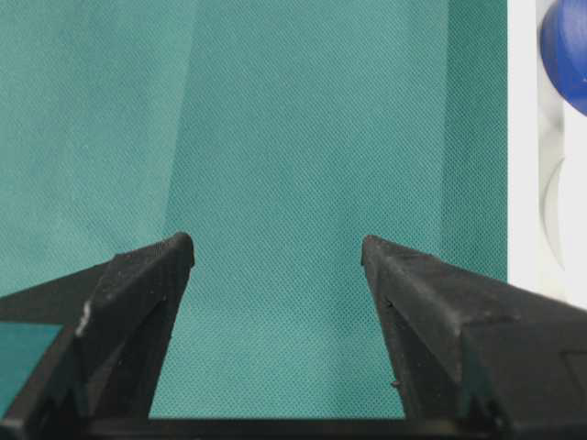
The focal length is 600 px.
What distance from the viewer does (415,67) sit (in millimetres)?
263

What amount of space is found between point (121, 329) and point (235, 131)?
0.528ft

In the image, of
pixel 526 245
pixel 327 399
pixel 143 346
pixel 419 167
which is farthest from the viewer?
pixel 419 167

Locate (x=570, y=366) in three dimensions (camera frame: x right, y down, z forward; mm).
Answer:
(37, 18, 80)

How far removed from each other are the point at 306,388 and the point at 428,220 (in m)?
0.09

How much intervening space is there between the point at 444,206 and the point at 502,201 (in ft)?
0.08

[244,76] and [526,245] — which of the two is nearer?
[526,245]

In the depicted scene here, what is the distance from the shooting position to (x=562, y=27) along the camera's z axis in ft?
0.82

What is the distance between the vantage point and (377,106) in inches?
10.19

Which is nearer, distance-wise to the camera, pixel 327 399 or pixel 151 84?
pixel 327 399

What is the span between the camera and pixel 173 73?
10.12 inches

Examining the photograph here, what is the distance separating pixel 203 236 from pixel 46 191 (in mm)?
67

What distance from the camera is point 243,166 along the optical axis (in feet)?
0.82

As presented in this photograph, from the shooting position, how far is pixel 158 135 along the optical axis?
251 mm

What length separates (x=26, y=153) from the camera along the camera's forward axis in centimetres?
24.7

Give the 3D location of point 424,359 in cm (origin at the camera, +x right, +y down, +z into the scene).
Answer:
(2.8, 2.7, 12.5)

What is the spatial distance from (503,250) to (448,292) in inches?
6.23

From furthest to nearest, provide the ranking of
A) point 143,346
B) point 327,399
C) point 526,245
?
point 327,399 → point 526,245 → point 143,346

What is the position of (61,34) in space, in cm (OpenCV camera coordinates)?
(-9.9, -8.4, 25.8)

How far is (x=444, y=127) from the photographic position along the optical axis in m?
0.26

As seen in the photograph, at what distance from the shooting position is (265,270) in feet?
0.80
